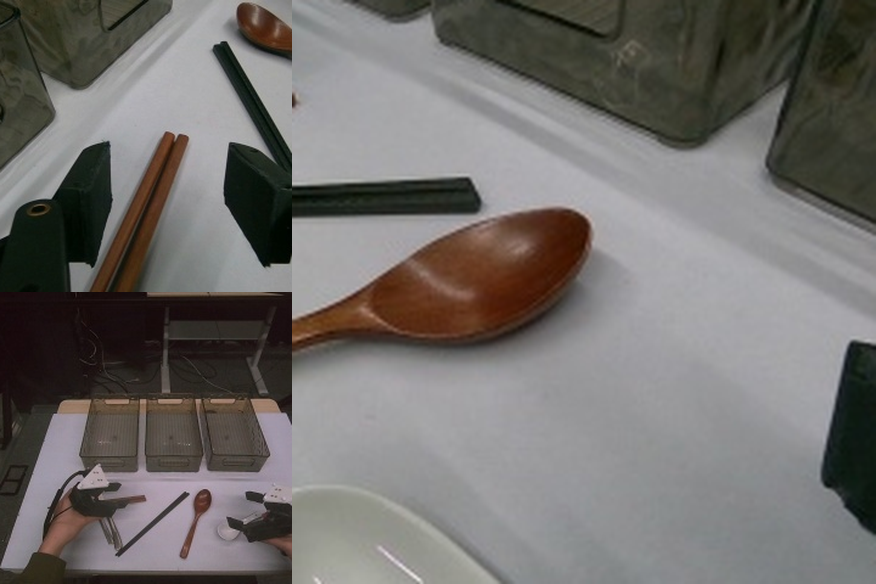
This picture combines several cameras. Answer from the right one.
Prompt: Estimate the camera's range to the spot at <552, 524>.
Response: About 14.4 centimetres.

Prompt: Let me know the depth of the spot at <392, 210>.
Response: Approximately 21.3 centimetres.

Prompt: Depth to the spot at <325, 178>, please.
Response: 22.9 centimetres, roughly.

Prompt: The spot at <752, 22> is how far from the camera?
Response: It's 22.3 centimetres away.

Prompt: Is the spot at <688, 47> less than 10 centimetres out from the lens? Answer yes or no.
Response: No.

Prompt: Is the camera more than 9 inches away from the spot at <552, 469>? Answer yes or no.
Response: No.

